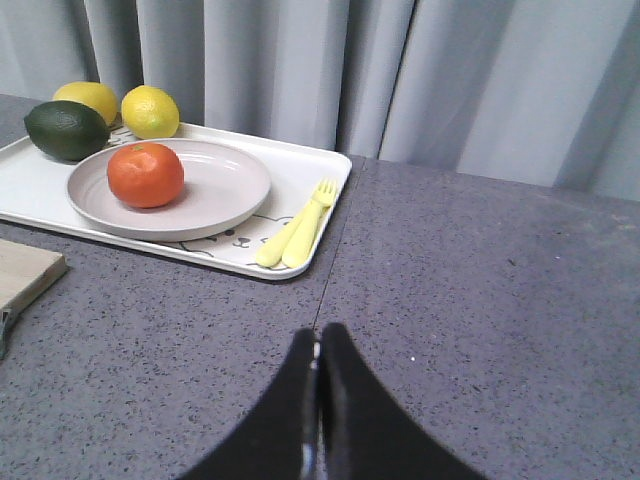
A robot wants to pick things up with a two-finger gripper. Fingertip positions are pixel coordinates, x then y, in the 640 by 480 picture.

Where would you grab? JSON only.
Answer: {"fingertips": [[99, 183], [191, 176]]}

